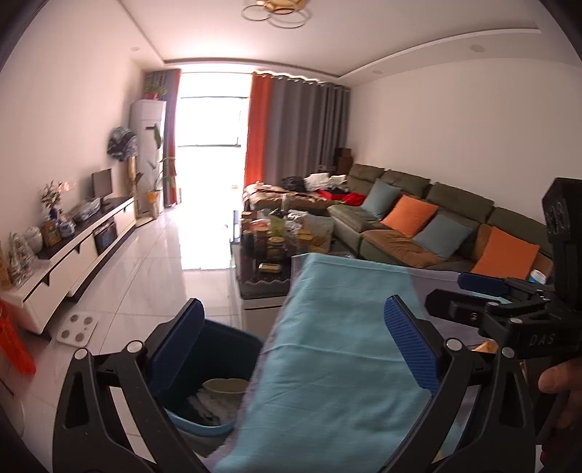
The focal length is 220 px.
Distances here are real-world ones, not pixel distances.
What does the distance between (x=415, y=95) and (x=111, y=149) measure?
15.425 feet

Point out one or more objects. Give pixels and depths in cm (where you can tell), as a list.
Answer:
- white tiled floor [160, 262]: 204.0 cm
- turquoise cloth [342, 338]: 29.0 cm
- teal bin [218, 368]

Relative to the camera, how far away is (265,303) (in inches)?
35.69

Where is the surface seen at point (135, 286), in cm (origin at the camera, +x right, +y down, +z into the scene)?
(-138.1, 42.8, 158.8)

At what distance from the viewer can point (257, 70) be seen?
345.4 centimetres

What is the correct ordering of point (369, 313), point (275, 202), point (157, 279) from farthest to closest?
point (275, 202) > point (157, 279) > point (369, 313)

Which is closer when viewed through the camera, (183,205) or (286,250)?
(286,250)

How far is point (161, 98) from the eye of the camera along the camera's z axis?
307.7cm

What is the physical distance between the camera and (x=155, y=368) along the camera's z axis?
0.06m

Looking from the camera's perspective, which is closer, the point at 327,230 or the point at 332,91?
the point at 327,230

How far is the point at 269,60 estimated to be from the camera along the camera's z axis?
3070 mm

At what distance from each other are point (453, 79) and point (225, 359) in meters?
3.42

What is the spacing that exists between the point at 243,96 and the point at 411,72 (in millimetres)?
3236

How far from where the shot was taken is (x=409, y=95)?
8.431ft

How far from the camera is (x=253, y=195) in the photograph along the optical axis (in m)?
2.93

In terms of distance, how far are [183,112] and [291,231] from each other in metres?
4.03

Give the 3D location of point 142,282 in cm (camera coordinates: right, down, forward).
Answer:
(-135.5, 40.0, 166.9)

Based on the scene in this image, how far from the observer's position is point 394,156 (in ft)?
10.24
